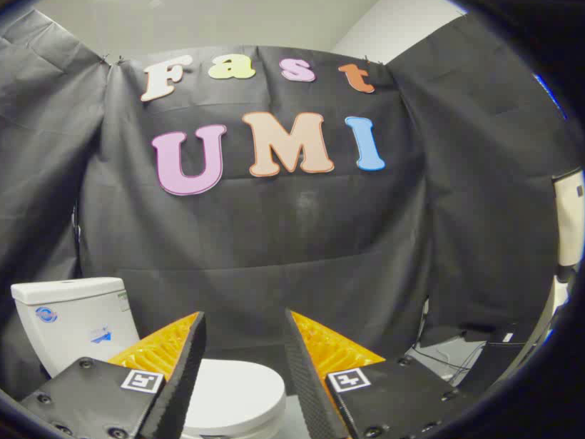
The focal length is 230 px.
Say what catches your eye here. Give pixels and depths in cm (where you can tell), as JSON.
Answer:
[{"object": "small square black-and-white marker tag", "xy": [142, 381]}, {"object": "small blue round sticker", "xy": [46, 313]}, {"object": "white ceramic toilet", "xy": [230, 415]}, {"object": "pale floor", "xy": [287, 432]}, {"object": "white rectangular cistern tank", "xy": [73, 321], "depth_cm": 28.4}]

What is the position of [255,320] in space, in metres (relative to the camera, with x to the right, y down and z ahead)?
(-0.121, 0.426, 0.775)

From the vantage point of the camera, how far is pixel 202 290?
754mm

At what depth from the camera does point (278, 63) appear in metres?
0.917

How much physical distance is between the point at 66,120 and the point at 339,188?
3.866 ft

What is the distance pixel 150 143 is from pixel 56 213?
1.652 feet

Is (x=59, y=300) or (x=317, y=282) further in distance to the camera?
(x=317, y=282)

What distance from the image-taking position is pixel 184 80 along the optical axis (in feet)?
2.657

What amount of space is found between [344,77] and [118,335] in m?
1.545

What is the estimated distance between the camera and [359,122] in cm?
96.8

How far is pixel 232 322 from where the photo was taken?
0.754m

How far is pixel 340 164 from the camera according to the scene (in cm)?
91.8

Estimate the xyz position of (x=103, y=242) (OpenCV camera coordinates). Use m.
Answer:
(-0.707, 0.098, 0.667)

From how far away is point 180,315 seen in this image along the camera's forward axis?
0.715 m

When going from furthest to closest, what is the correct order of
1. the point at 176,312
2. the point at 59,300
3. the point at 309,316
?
the point at 309,316
the point at 176,312
the point at 59,300

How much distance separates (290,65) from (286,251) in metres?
1.026

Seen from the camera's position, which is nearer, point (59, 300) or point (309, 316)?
point (59, 300)

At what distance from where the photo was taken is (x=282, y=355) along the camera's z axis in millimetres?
765
